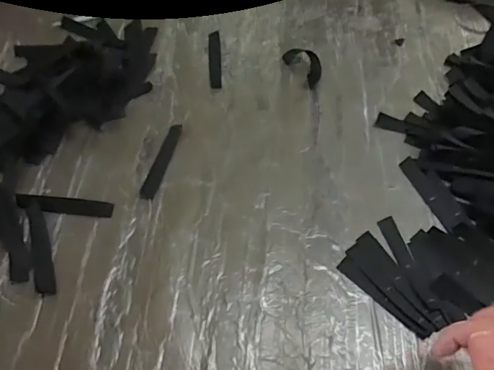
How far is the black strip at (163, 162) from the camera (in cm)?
46.0
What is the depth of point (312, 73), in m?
0.53
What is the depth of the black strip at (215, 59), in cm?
53.7
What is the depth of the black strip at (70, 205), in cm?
43.0
